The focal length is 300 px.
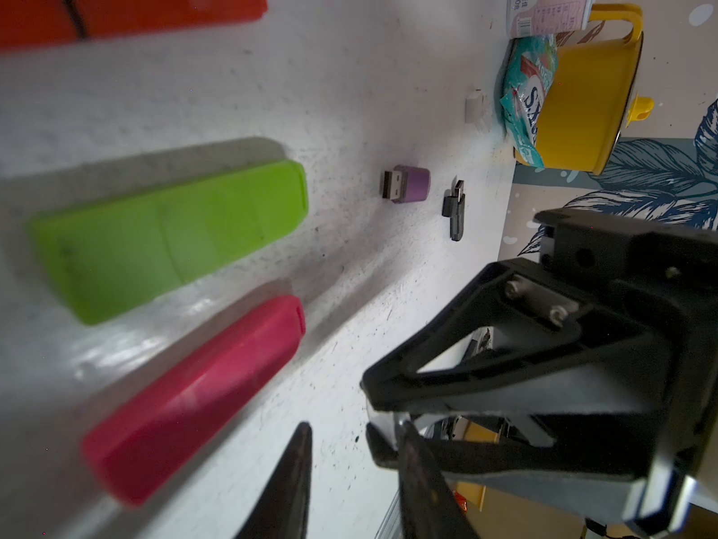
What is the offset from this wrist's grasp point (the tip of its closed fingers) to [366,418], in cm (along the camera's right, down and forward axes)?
(0.6, 3.7, 9.2)

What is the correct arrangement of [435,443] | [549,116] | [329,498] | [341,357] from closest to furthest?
1. [435,443]
2. [341,357]
3. [329,498]
4. [549,116]

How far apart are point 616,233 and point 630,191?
0.588 metres

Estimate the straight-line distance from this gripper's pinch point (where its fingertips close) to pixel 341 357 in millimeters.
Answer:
49

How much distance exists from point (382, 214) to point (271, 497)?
4.46 inches

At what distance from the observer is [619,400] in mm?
83

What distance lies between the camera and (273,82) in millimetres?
78

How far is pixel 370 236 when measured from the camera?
14.2 centimetres

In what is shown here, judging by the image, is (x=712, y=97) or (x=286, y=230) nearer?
(x=286, y=230)

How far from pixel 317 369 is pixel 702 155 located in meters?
0.668

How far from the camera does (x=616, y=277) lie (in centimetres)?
9.8

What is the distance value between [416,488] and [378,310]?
0.334 feet

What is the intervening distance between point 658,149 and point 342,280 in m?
0.635

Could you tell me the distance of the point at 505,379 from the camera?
0.086 metres

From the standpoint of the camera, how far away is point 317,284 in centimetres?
11.5

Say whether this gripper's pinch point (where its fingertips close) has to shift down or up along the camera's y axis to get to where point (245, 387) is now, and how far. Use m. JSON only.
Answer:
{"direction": "up", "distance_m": 0.018}

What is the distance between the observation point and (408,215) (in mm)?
175

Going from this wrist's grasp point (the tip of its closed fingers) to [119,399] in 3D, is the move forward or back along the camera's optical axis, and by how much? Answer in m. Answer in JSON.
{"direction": "back", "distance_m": 0.032}

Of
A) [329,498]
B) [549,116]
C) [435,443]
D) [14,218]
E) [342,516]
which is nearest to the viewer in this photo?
[14,218]

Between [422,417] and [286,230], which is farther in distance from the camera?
[422,417]

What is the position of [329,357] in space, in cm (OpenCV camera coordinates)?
(-1.3, 3.6, 13.4)

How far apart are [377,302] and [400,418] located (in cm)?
7.4

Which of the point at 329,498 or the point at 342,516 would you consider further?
the point at 342,516

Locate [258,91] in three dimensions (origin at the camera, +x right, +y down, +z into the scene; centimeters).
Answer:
(-2.5, -4.2, 7.5)

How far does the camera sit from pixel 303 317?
100 millimetres

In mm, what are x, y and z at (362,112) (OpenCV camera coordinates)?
(1, -56, 115)

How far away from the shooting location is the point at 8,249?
0.045 metres
